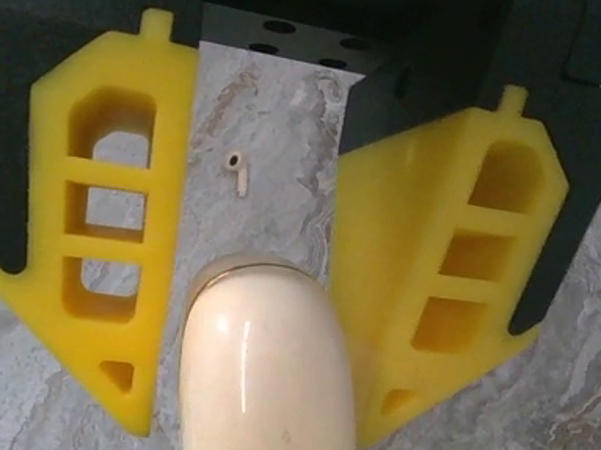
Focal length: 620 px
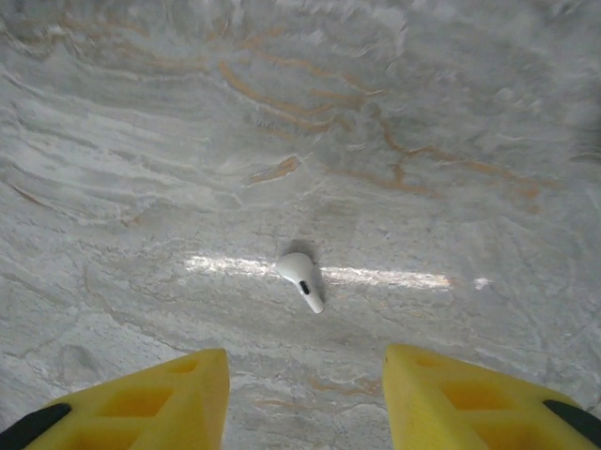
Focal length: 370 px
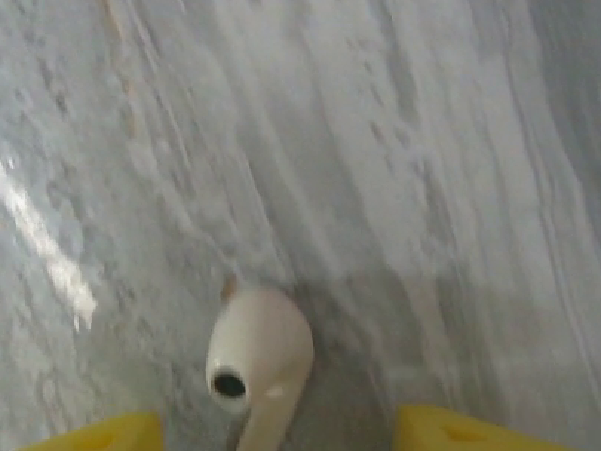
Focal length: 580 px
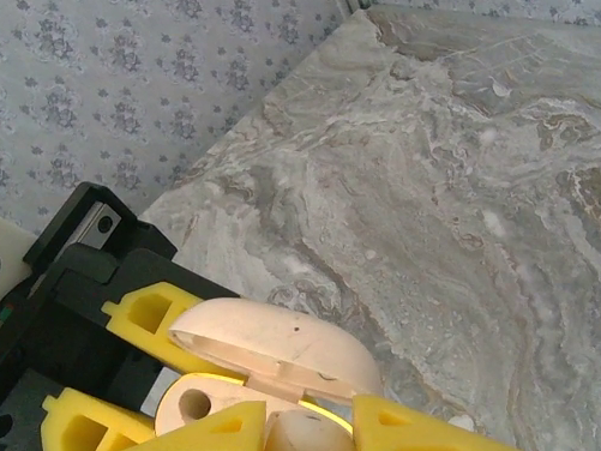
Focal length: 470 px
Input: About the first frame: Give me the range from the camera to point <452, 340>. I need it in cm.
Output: 9.7 cm
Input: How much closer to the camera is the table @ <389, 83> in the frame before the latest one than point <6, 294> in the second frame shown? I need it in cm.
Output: 13.2 cm
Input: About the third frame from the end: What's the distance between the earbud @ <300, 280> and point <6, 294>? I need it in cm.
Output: 18.6 cm
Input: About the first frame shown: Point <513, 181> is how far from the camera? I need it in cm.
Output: 9.1 cm
